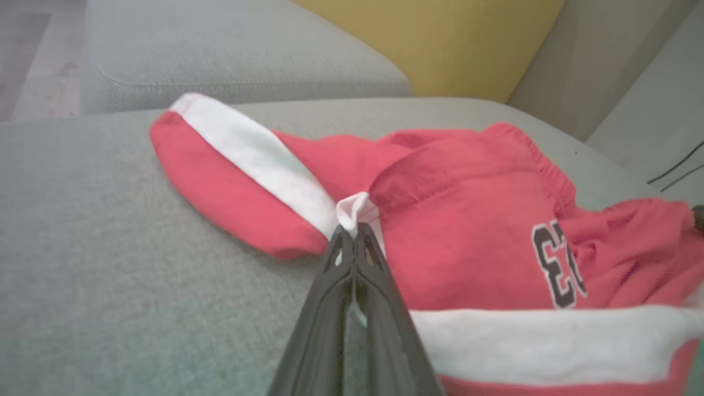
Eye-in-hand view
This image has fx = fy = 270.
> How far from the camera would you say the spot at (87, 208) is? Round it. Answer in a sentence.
It's about 0.12 meters away.
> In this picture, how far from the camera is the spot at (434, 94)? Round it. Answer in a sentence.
Its depth is about 0.61 meters.
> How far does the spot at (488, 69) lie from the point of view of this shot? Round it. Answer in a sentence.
The depth is 0.62 meters.
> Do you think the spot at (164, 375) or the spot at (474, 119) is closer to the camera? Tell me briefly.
Should be the spot at (164, 375).
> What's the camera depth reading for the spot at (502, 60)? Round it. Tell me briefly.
Approximately 0.63 meters.
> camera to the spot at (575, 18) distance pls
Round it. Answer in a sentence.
The spot at (575, 18) sits about 0.58 meters away.
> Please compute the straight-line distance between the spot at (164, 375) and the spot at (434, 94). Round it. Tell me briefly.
Straight line: 0.66 meters.
